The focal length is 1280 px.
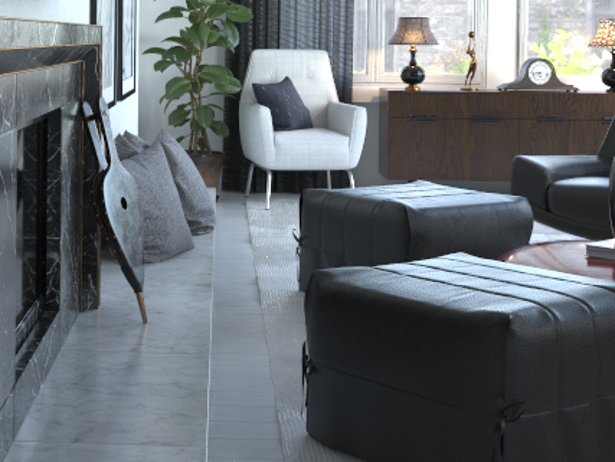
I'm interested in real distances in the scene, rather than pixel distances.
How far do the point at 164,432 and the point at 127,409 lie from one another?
161mm

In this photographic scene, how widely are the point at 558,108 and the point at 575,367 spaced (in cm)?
452

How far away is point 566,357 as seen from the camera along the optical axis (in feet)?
8.60

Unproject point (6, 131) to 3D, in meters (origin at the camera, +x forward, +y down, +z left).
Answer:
(2.17, -0.17, 0.52)

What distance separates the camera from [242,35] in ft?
23.7

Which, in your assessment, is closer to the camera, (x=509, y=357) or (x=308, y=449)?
(x=509, y=357)

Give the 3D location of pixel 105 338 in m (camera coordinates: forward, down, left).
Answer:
(3.14, 0.26, 0.49)

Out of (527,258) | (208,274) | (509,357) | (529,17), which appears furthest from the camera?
(529,17)

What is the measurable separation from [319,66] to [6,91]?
505cm

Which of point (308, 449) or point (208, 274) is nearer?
point (308, 449)

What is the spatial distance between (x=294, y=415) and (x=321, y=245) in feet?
4.34

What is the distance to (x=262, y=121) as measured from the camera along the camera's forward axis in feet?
21.5

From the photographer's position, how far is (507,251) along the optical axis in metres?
4.31

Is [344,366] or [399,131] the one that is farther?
[399,131]

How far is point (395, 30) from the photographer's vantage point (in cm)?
740

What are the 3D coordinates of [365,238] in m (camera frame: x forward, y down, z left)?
(4.18, 0.02, -0.18)

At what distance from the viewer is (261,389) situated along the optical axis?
10.9ft

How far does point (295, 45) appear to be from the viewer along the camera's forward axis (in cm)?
722

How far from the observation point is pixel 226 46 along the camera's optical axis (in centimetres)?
670

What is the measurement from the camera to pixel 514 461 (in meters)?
2.57

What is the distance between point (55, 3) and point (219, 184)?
4.45 metres

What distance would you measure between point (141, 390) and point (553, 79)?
15.8 ft

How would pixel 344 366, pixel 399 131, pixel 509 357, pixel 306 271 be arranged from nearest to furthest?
pixel 509 357
pixel 344 366
pixel 306 271
pixel 399 131
